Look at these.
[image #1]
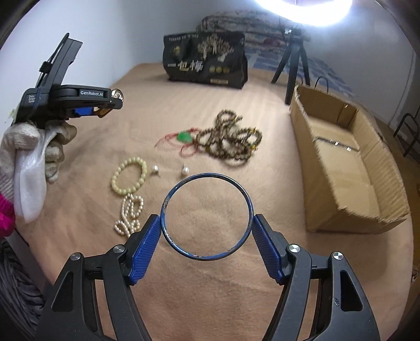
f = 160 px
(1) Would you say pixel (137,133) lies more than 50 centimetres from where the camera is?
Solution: No
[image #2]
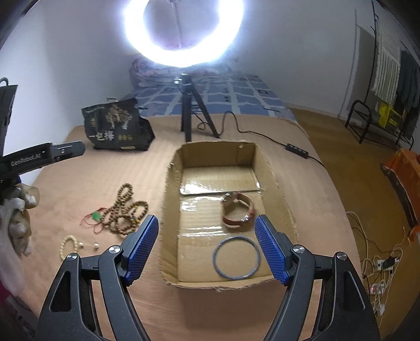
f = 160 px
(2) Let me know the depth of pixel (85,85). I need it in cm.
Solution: ~56.0 centimetres
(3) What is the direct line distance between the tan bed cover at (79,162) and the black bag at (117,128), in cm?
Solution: ~18.5 centimetres
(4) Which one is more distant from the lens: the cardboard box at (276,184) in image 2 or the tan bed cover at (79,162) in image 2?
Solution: The tan bed cover
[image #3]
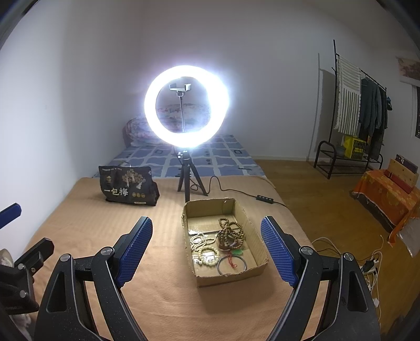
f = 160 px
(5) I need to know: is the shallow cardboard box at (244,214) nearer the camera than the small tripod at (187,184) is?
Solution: Yes
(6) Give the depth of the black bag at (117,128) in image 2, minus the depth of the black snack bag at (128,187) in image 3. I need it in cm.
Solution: -15.3 centimetres
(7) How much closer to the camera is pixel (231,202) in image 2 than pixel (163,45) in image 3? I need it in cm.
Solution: 97.7 centimetres
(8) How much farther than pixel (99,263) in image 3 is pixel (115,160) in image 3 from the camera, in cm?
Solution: ~96.3 centimetres
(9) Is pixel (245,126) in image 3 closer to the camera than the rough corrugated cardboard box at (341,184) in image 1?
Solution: No
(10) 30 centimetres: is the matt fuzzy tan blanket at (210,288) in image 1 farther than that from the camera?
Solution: No
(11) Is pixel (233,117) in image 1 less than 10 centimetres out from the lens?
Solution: No
